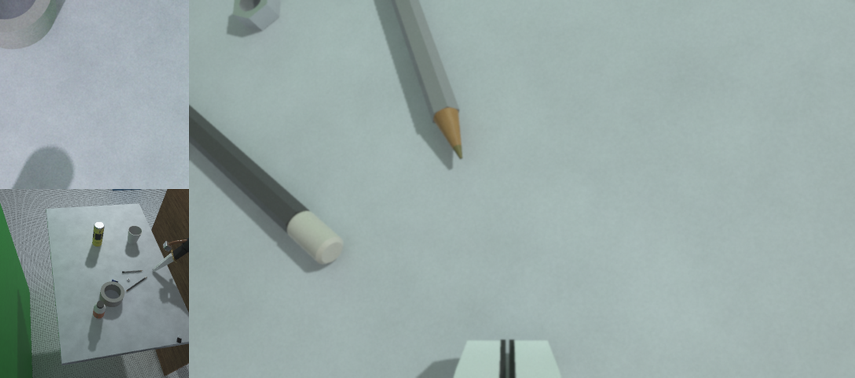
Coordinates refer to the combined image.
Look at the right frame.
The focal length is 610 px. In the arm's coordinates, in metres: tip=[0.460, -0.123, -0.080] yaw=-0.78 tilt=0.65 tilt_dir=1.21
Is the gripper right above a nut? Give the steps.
Nut: at (257, 14)
Spot straight below the gripper: (514, 360)
Offset right in the picture ~ -0.084 m
Offset up in the picture ~ 0.111 m
Picture right, in the arm's axes = (cos(yaw), sin(yaw)) = (cos(-0.78), sin(-0.78)) = (0.711, -0.703)
Picture up, in the arm's axes = (-sin(yaw), cos(yaw)) = (0.703, 0.711)
Move = offset right * picture right + offset up * picture up = -0.084 * (0.711, -0.703) + 0.111 * (0.703, 0.711) = (0.018, 0.138) m
New position = tip + move = (0.460, -0.123) + (0.018, 0.138) = (0.478, 0.015) m
Distance to move = sqrt(0.018**2 + 0.138**2) = 0.139 m
Lined up (within 0.02 m)? 0.139 >= 0.02, so no
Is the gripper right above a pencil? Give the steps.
Pencil: at (430, 70)
Spot straight below the gripper: (514, 360)
Offset right in the picture ~ -0.022 m
Offset up in the picture ~ 0.076 m
Picture right, in the arm's axes = (cos(yaw), sin(yaw)) = (cos(-0.78), sin(-0.78)) = (0.711, -0.703)
Picture up, in the arm's axes = (-sin(yaw), cos(yaw)) = (0.703, 0.711)
Move = offset right * picture right + offset up * picture up = -0.022 * (0.711, -0.703) + 0.076 * (0.703, 0.711) = (0.038, 0.070) m
New position = tip + move = (0.460, -0.123) + (0.038, 0.070) = (0.498, -0.053) m
Distance to move = sqrt(0.038**2 + 0.070**2) = 0.080 m
Lined up (within 0.02 m)? 0.080 >= 0.02, so no
